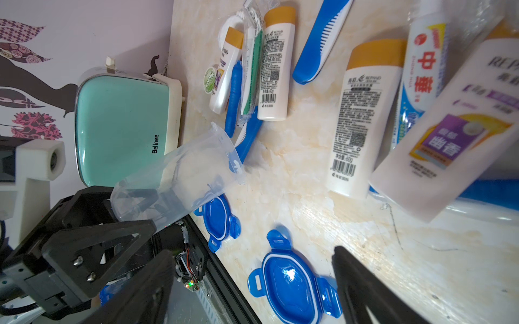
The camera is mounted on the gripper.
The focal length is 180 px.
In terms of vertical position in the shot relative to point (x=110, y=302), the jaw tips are further up.
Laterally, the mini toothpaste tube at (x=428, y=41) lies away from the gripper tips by 11.2 cm to the right.
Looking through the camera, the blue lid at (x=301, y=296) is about 21.8 cm away.
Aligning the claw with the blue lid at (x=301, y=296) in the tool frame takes 5.8 cm to the right and 15.1 cm down.
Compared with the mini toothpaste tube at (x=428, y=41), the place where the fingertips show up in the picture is lower.
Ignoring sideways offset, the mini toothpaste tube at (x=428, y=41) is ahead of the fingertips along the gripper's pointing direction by 7.4 cm.
